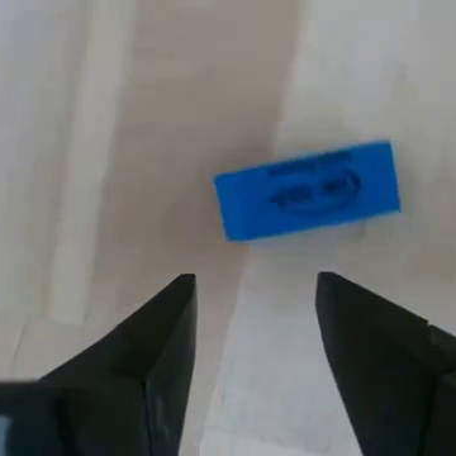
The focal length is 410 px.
Find the true width of the small blue eraser at pixel (324, 189). Answer: 0.020 meters
Please tell me how long the small blue eraser at pixel (324, 189) is. Answer: 0.049 meters
